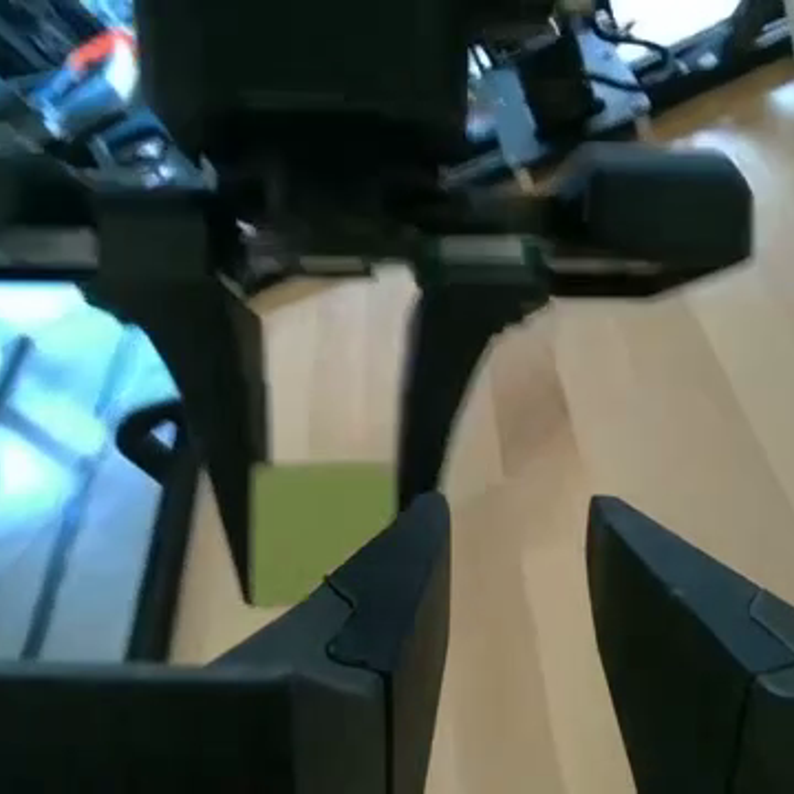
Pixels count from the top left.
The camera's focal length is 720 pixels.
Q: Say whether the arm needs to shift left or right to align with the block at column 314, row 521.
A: left
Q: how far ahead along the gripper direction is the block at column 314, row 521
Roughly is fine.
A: 0.04 meters
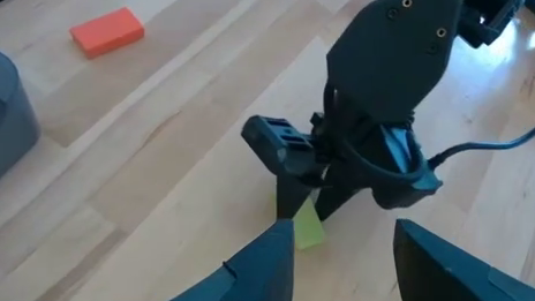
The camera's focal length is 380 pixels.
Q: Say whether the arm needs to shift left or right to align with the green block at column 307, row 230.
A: left
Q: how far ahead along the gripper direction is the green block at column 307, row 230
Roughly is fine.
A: 0.24 meters
